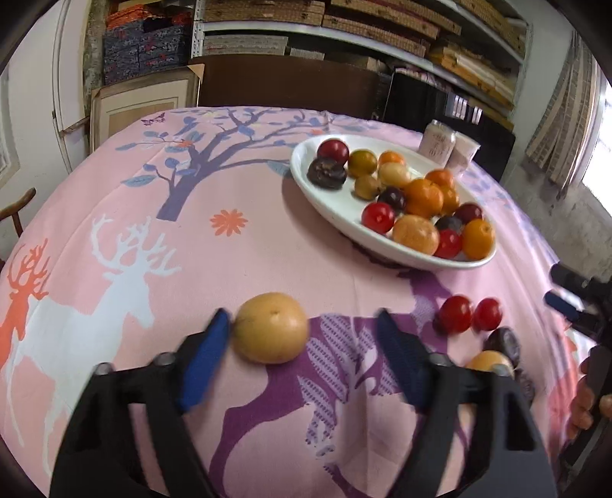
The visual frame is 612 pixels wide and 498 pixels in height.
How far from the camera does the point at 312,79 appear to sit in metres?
0.86

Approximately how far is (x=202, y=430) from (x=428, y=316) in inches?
6.83

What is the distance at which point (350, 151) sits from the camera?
309 mm

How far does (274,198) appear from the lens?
227 mm

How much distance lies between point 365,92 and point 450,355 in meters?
1.16

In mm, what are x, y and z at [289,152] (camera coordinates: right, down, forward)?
(-18, -139, 306)

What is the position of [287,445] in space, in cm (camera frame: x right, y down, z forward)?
(-0.8, 10.1, 9.3)

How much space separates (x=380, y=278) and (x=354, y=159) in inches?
6.02

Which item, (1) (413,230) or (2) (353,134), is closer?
(1) (413,230)

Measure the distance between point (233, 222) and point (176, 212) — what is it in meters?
0.06

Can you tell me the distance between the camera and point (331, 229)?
0.690ft

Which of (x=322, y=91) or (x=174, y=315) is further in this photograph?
(x=322, y=91)

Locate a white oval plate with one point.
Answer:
[337,206]

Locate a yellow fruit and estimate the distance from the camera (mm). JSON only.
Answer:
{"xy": [270, 328], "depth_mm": 108}

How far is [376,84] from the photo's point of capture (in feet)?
2.88

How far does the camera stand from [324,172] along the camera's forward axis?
23.0 cm

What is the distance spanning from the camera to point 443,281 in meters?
0.19

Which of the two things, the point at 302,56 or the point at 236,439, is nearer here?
the point at 236,439

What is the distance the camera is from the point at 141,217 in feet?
0.60
